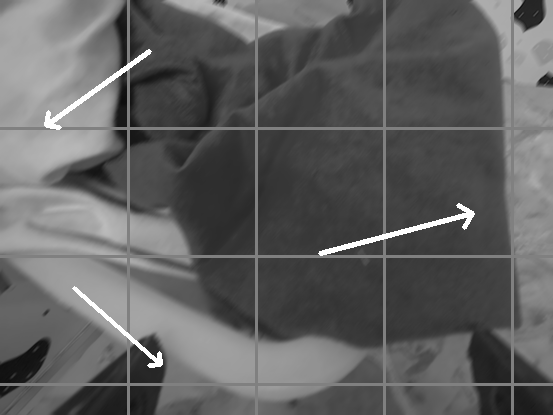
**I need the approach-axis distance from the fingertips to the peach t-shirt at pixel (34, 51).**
About 56 mm.

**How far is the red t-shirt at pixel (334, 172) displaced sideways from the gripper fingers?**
Right by 8 mm.

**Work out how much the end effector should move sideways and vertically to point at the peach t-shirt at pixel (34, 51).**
Left by 97 mm, up by 75 mm.

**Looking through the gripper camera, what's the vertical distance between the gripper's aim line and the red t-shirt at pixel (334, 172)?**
Up by 39 mm.

